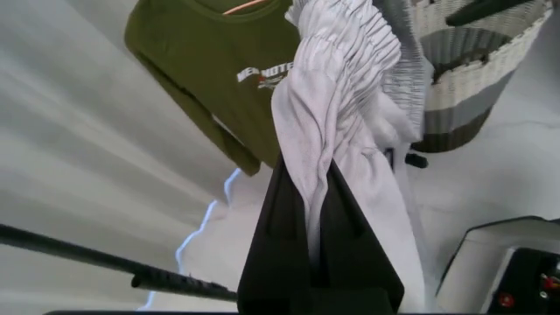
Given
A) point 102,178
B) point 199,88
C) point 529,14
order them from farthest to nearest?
point 102,178, point 529,14, point 199,88

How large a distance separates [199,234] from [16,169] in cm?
81.2

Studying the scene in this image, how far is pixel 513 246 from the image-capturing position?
26.95 inches

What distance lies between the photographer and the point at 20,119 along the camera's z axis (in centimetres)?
78.7

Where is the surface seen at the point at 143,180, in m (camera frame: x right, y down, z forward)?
(-0.556, 0.093, 1.137)

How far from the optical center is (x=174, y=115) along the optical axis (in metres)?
1.140

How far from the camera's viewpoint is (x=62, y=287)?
3.362 feet

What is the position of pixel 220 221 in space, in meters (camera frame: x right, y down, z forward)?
(-0.301, 0.326, 1.431)

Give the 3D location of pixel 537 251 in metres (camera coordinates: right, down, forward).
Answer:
(0.610, 0.223, 0.665)

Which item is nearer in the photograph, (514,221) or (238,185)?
(514,221)

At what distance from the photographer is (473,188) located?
102.6 centimetres

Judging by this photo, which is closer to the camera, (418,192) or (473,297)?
(473,297)

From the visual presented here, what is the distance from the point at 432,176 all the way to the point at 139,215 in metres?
1.207

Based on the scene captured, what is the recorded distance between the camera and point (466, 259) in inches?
28.12

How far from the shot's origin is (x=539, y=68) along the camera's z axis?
1139 millimetres

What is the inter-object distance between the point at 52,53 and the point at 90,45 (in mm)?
100

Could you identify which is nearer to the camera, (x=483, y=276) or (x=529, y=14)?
(x=483, y=276)

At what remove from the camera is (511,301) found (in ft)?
2.107

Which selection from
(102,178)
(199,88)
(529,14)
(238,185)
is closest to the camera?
(199,88)

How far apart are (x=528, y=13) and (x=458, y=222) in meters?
0.680

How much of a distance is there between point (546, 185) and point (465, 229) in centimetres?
29.8

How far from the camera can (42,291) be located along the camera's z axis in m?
0.979

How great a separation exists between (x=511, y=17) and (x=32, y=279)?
176.9 cm
